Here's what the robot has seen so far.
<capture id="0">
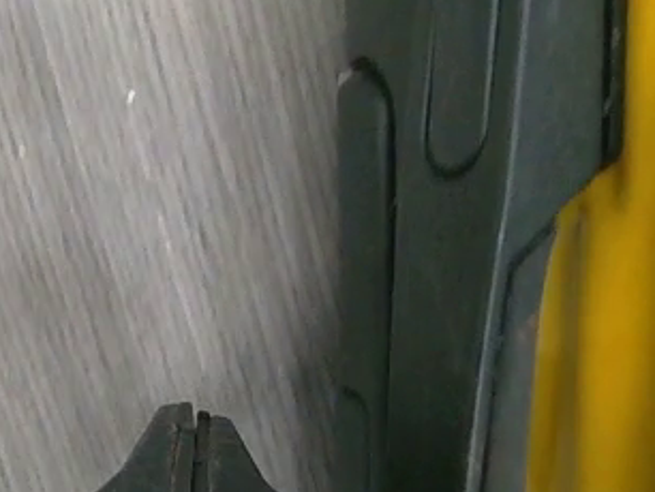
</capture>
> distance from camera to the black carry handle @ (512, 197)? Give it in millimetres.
103 mm.
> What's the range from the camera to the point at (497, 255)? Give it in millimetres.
104 mm.
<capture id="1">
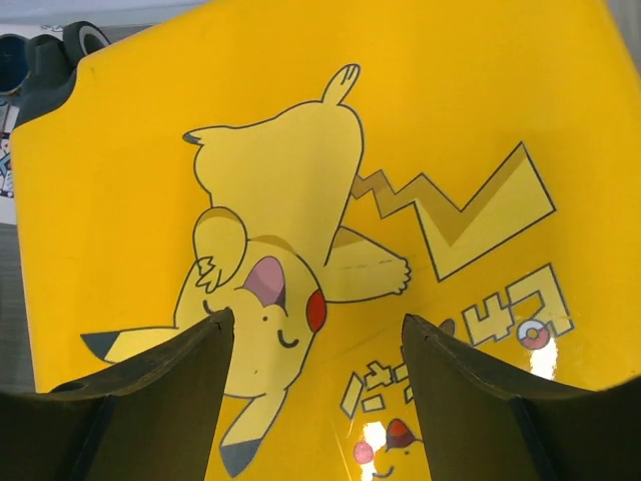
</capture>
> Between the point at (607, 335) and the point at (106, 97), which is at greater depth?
The point at (106, 97).
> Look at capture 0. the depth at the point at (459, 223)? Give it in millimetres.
109 mm.
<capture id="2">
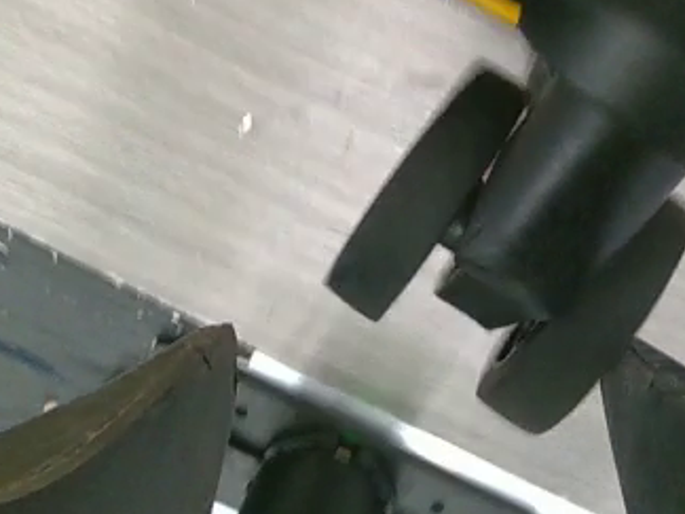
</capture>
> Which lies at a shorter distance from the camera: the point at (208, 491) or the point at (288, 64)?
The point at (208, 491).
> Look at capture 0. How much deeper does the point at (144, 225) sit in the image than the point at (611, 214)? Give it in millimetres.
70 mm.
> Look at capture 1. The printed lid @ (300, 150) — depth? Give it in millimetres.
220 mm.
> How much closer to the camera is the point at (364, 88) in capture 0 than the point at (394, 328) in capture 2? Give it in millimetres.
167 mm.
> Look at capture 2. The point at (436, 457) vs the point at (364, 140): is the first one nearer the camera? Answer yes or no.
No.
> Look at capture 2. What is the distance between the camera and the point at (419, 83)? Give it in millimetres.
272 mm.
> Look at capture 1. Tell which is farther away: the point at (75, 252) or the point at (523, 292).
The point at (75, 252).
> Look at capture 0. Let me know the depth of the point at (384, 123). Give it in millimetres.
156 mm.
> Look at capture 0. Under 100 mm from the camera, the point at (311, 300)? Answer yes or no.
No.
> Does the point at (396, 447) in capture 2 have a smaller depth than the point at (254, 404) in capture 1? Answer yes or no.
No.
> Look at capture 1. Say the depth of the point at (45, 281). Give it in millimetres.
237 mm.
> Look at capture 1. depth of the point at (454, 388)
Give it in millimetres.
85 mm.
